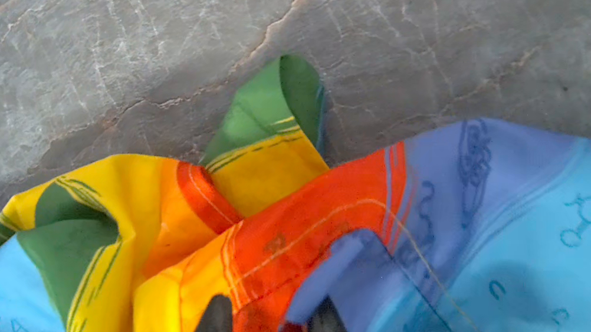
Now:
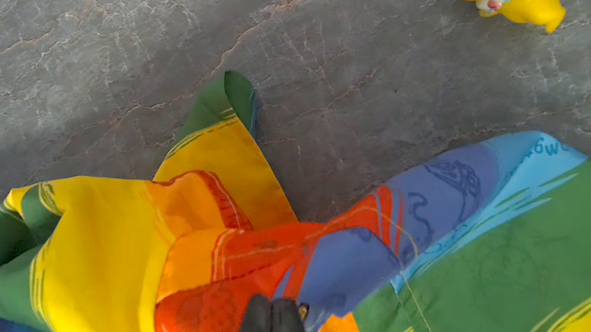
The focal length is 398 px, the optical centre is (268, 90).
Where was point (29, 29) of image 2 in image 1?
out of view
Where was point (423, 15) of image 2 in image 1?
out of view
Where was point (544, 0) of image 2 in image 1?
out of view
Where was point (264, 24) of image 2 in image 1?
out of view
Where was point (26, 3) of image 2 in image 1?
out of view
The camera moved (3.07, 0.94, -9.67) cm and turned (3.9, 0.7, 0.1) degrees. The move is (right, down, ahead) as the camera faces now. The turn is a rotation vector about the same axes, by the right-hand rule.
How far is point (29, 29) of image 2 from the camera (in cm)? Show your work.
In image 1: out of view, so can't triangulate
Depth by eye ≈ 35.9 cm
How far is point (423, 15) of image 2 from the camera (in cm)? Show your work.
In image 1: out of view, so can't triangulate
Depth by eye ≈ 24.4 cm
